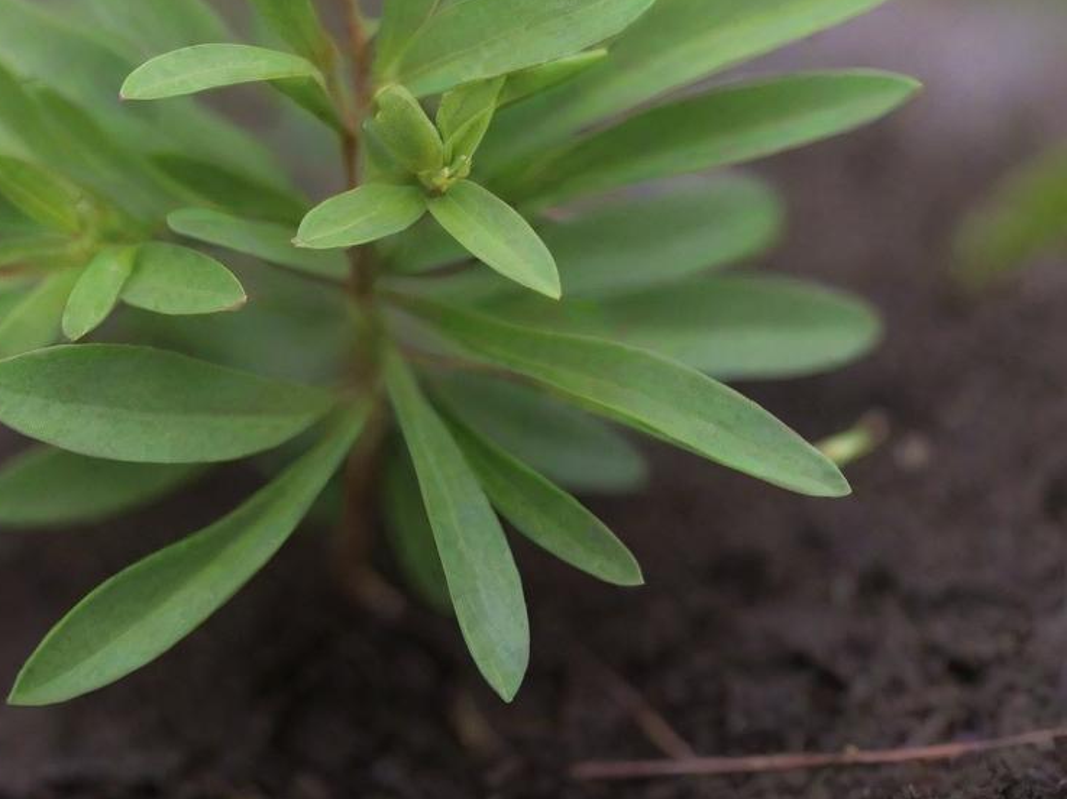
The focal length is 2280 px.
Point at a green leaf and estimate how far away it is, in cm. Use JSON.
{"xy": [646, 398], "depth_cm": 20.8}
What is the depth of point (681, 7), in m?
0.231
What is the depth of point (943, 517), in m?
0.260
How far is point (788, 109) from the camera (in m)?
0.230
